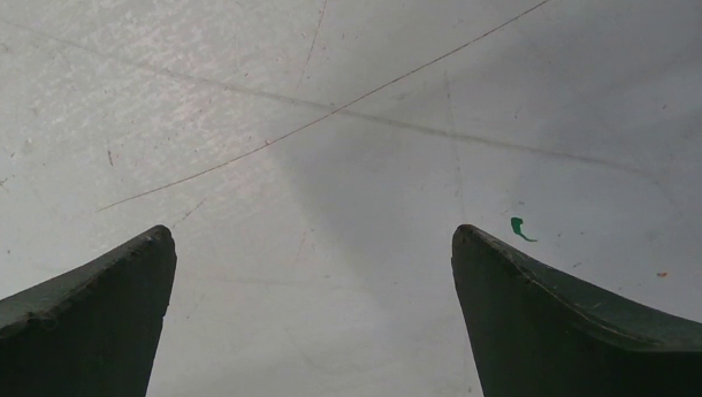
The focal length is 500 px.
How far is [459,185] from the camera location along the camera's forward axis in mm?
181

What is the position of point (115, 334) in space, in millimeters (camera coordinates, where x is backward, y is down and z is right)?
(-104, 29, -51)

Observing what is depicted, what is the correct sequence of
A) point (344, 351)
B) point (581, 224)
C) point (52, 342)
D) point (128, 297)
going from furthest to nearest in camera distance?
point (344, 351) > point (581, 224) > point (128, 297) > point (52, 342)

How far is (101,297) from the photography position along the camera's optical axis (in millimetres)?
97

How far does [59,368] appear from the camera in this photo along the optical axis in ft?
0.265

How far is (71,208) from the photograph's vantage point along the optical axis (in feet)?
0.678

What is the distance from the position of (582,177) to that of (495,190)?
29mm

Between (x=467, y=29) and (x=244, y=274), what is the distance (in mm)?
129

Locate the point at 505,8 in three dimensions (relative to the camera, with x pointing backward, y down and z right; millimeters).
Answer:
(-155, -59, 48)

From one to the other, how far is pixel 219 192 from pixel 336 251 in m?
0.052

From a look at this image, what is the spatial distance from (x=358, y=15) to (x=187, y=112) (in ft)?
0.240

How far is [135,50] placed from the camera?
174 mm

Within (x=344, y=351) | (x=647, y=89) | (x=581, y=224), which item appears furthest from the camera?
(x=344, y=351)

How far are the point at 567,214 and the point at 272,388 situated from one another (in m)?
0.150

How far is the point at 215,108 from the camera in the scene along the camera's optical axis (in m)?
0.180

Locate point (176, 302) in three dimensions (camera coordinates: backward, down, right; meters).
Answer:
(-0.220, 0.047, -0.079)

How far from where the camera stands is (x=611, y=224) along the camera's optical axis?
18.0cm

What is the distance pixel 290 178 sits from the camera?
7.40 inches

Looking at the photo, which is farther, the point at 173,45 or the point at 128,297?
the point at 173,45

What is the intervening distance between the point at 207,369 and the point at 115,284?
147mm

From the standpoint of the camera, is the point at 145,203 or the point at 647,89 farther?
the point at 145,203

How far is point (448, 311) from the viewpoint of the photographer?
20.3 centimetres

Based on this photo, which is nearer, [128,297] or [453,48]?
[128,297]
